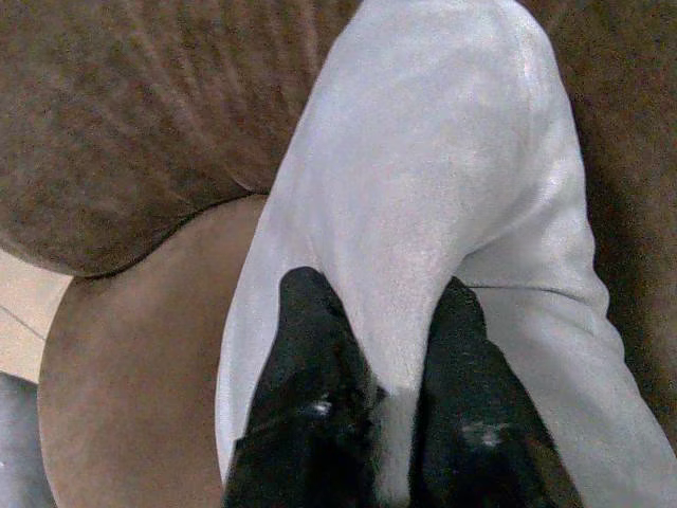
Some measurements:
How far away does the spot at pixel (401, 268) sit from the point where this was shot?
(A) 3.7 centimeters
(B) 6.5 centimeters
(B)
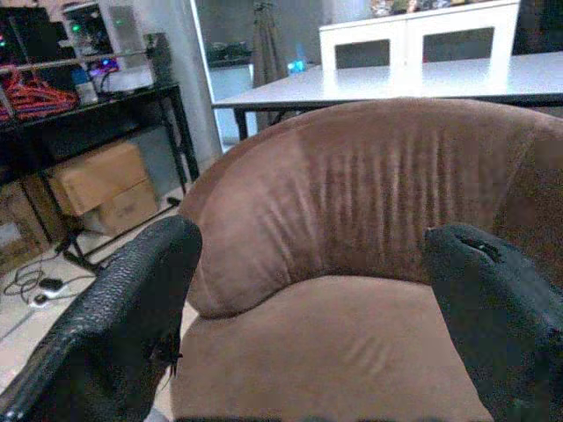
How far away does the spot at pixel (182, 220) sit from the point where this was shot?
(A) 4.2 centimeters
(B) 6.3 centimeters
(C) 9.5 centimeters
(C)
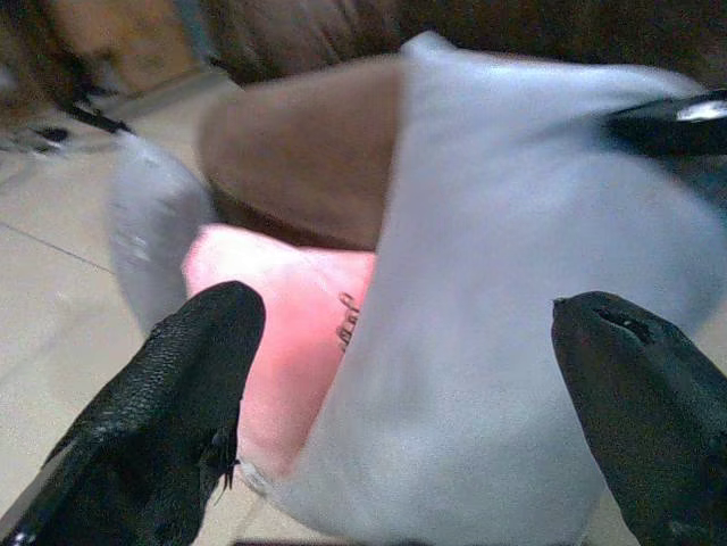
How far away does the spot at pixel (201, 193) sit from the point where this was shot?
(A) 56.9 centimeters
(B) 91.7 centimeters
(A)
